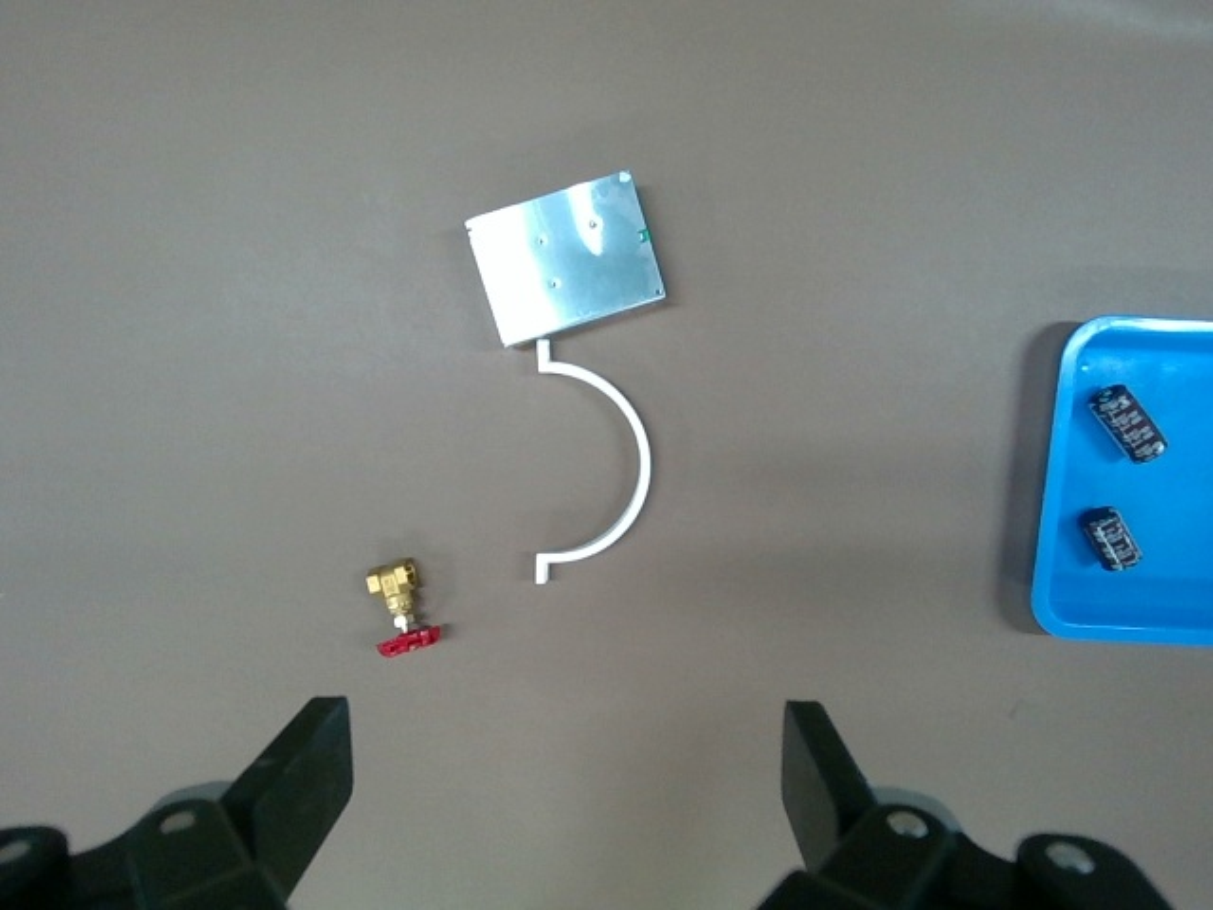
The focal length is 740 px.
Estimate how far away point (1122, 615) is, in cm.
61.2
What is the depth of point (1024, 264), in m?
0.59
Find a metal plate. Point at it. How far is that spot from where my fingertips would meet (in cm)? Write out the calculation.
Where the fingertips would meet: at (566, 740), depth: about 16.4 cm
Metal plate: at (565, 260), depth: about 55.6 cm
Ahead = object depth - fingertip depth = 55.6 - 16.4 = 39.2 cm
Right of the fingertips: about -2.5 cm
Down from the fingertips: about -21.5 cm
Straight-line distance = sqrt(ahead^2 + right^2 + down^2) = sqrt(39.2^2 + (-2.5)^2 + (-21.5)^2) = 44.8 cm
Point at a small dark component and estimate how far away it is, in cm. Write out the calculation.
Pixel: (1119, 408)
Edges: (1103, 390), (1155, 456)
Span in pixels = sqrt((1155 - 1103)^2 + (456 - 390)^2) = 84 px
True span: about 6.6 cm
Depth = focal length * true span / span in pixels = 740 * 6.6 / 84 = 58.1 cm
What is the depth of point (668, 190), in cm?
58.6
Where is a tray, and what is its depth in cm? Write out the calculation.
Pixel: (1157, 601)
Edges: (1122, 317), (1122, 639)
Span in pixels = 639 - 317 = 322 px
True span: about 26.2 cm
Depth = focal length * true span / span in pixels = 740 * 26.2 / 322 = 60.2 cm
